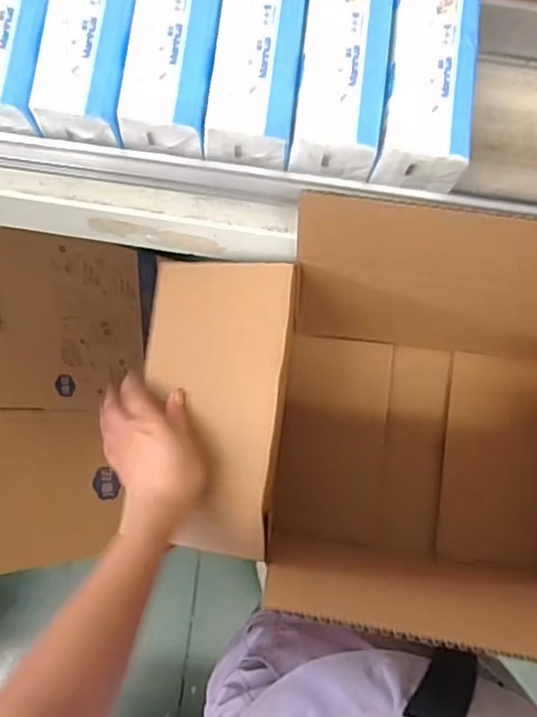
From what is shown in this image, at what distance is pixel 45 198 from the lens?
51.0 cm

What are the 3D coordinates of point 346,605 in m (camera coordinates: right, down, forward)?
(0.097, 0.310, 0.743)

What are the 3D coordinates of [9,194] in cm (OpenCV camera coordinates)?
(-22.1, -13.9, 51.0)

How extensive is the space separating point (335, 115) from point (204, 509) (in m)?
0.321

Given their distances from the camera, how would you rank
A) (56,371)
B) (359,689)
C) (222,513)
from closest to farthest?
(359,689) → (222,513) → (56,371)

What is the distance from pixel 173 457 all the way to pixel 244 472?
0.064 metres

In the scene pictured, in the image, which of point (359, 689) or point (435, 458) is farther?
point (435, 458)

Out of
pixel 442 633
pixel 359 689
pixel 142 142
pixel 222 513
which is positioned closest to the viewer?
pixel 359 689

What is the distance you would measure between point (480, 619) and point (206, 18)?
2.289 feet

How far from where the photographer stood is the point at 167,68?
16.76 inches

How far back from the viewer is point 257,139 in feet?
1.380

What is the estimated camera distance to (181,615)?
123.1 cm

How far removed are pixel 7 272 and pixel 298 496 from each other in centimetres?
61.4

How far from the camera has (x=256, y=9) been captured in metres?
0.436

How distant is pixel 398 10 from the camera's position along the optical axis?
1.471ft

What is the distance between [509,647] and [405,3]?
67.4cm

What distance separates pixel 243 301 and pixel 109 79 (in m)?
0.208

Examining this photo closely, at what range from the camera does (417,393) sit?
778 millimetres

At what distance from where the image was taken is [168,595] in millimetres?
1227

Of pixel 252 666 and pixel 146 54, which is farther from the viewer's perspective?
pixel 252 666

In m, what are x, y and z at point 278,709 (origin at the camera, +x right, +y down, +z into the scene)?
(0.007, 0.240, 0.400)

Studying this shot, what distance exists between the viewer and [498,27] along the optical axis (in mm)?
532

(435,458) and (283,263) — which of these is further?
(435,458)
